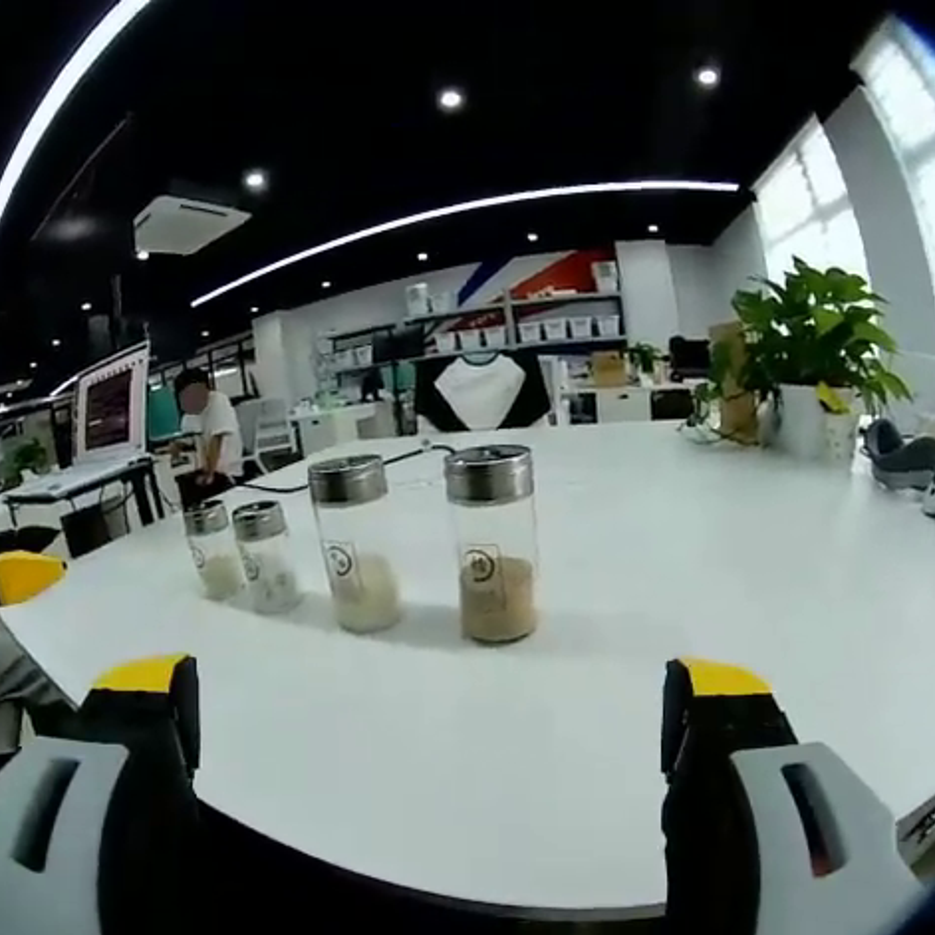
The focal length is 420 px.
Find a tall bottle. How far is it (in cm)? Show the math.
Position in the image: (354, 542)
Opposite edges: (323, 549), (386, 540)
Size in the image = sqrt((386 - 323)^2 + (549 - 540)^2) = 64 px
True size ≈ 4.4 cm
Depth = focal length * true size / size in the image = 420 * 4.4 / 64 = 28.9 cm
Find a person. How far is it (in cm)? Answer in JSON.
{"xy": [217, 427], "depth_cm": 229.0}
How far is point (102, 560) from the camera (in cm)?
47.4
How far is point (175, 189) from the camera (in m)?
1.98
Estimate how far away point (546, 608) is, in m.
0.29
